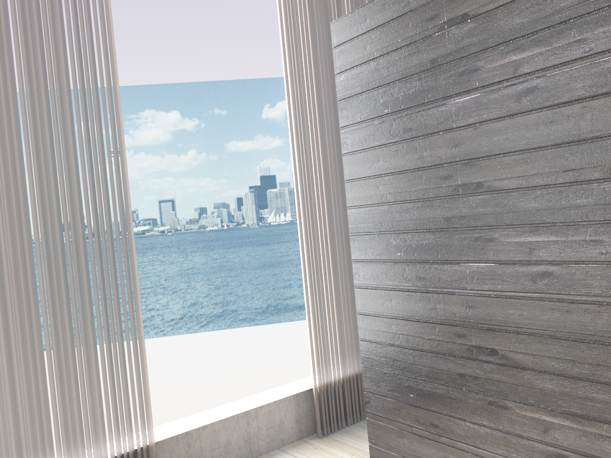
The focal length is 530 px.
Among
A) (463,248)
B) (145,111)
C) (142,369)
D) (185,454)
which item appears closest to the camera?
(463,248)

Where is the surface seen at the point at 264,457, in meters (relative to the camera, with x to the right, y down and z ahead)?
(-0.21, 1.20, 2.78)

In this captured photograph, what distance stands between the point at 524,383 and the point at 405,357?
551 mm

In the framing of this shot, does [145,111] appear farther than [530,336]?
Yes

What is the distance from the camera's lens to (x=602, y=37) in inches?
62.0

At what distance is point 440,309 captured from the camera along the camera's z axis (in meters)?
2.14

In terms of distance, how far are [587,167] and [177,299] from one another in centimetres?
3083

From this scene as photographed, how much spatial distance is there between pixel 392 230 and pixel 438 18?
0.87 metres

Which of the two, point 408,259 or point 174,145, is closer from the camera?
point 408,259

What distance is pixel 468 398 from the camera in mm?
2063

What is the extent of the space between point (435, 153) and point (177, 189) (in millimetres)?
29996

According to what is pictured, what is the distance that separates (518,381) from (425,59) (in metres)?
1.26

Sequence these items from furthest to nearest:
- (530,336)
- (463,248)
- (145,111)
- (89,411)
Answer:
(145,111), (89,411), (463,248), (530,336)

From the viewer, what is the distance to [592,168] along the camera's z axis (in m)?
1.63

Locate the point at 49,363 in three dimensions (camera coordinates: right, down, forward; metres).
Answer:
(-1.03, 0.54, 2.12)

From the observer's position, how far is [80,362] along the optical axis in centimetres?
219

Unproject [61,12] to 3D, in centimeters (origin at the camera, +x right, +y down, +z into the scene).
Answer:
(-103, -91, 223)

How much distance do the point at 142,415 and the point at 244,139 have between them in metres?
29.9

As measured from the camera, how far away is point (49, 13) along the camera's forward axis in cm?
218

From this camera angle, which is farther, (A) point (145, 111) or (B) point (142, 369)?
(A) point (145, 111)

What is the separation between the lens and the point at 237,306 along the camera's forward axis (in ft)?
103

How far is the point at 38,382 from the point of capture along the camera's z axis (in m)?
2.10

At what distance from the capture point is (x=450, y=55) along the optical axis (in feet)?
6.55
